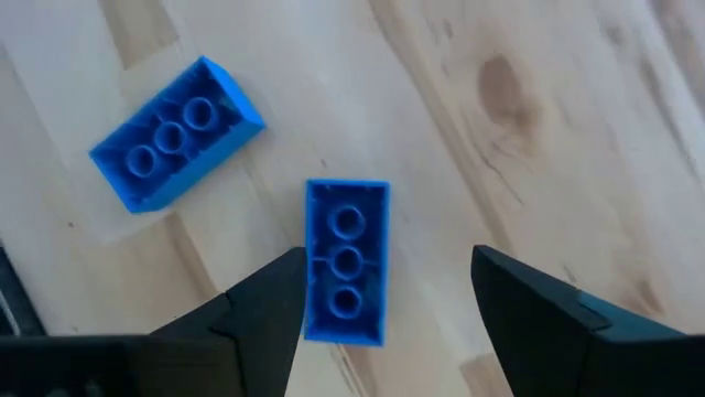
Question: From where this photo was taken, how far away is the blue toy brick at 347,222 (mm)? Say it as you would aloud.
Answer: one hundred forty millimetres

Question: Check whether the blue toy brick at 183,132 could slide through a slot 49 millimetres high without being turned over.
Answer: yep

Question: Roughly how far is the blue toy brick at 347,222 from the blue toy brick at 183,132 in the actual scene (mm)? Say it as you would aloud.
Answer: seventy-three millimetres

